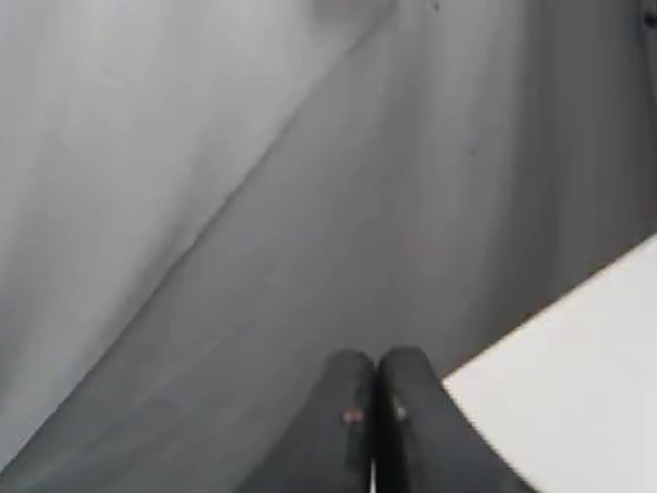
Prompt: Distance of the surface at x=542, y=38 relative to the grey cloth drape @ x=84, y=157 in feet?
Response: ~2.6 feet.

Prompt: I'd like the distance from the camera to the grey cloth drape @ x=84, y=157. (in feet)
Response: ~3.4 feet.

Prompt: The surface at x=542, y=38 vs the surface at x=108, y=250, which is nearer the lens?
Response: The surface at x=108, y=250.

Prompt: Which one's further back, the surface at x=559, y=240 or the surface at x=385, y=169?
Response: The surface at x=559, y=240.

